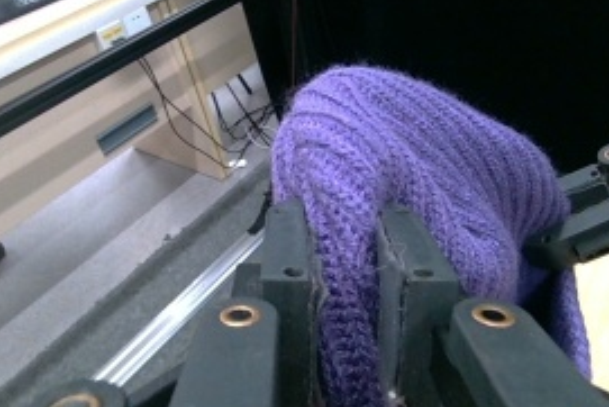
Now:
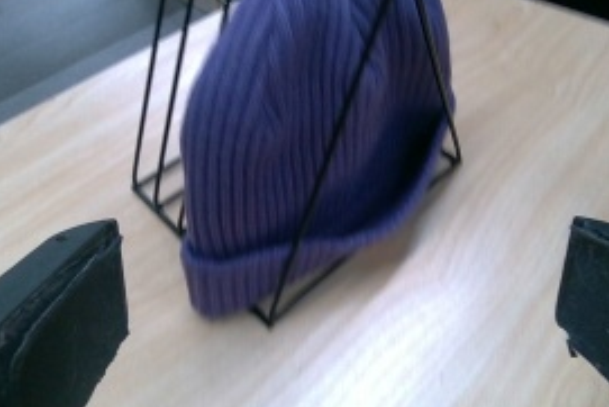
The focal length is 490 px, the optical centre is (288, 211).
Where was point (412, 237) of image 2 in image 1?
out of view
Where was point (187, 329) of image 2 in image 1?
out of view
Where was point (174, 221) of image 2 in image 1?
out of view
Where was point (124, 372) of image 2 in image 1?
out of view
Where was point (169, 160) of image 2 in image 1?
out of view
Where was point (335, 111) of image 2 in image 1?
out of view
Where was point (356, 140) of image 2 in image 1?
out of view
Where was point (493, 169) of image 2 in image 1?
out of view
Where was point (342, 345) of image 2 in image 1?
out of view
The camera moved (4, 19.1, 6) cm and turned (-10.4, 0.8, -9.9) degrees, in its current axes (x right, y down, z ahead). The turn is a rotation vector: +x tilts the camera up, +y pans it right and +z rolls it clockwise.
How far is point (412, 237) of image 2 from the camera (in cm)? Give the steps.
Match in image 1: out of view, so can't triangulate
Estimated depth ~ 32.6 cm
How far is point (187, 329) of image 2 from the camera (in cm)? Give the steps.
Match in image 1: out of view, so can't triangulate
Estimated depth ~ 29.4 cm
